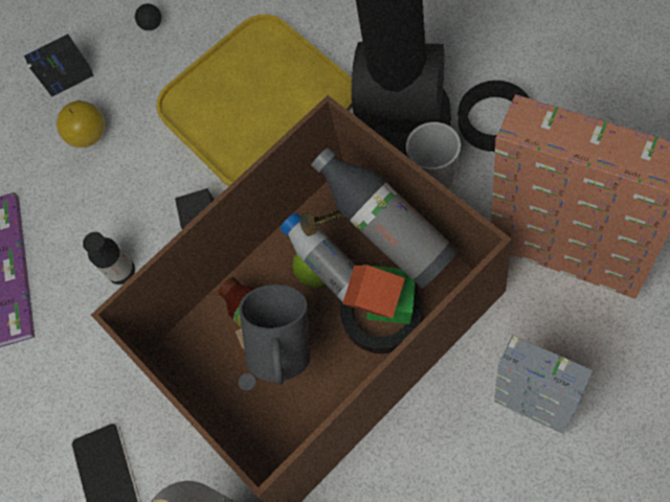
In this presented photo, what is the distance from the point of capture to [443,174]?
3.809ft

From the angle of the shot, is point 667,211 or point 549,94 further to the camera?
point 549,94

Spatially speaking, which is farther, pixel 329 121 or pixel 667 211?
pixel 329 121

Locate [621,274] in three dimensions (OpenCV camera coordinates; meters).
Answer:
(0.348, 0.029, 1.086)

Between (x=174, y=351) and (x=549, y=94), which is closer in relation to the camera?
(x=174, y=351)

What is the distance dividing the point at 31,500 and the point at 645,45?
41.37 inches

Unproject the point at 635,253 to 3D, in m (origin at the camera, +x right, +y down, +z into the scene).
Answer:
(0.344, 0.003, 1.020)

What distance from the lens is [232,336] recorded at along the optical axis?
1185 millimetres

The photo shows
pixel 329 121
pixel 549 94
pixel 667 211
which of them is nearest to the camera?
pixel 667 211

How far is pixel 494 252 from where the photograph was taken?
3.288ft

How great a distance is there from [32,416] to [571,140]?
780mm

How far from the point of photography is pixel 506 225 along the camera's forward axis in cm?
110.4

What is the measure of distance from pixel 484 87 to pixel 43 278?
2.258 ft

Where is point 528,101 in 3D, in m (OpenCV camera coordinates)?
(0.203, -0.157, 0.935)

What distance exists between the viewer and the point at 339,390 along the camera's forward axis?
113.5cm

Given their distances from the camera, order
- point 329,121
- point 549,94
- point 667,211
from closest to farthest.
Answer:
1. point 667,211
2. point 329,121
3. point 549,94

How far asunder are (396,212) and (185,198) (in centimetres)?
34.0

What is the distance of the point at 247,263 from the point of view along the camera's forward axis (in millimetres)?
1224

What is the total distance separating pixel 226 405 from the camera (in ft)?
3.77

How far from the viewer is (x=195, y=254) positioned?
3.666 ft

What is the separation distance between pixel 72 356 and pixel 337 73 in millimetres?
564

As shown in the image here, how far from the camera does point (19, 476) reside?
3.777 ft

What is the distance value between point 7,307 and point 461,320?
635mm
